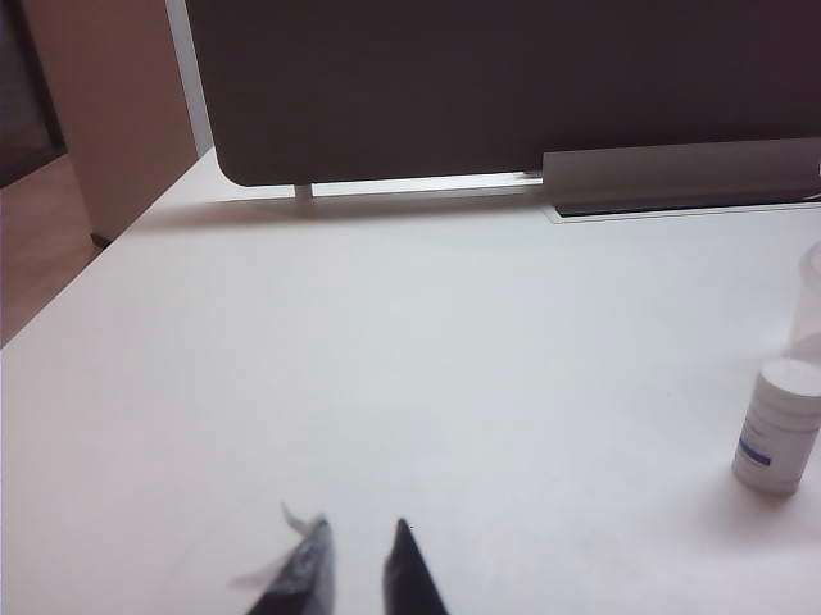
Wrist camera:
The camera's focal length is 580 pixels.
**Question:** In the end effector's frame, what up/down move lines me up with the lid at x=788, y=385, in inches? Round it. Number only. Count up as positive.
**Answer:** -3

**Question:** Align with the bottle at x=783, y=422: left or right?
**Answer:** right

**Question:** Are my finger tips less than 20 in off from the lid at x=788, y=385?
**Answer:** Yes

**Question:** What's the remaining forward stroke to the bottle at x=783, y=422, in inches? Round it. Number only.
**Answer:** 6

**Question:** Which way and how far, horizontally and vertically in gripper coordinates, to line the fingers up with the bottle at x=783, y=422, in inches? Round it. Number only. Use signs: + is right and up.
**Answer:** (7, -4)

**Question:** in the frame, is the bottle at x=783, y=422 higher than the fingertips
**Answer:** Yes

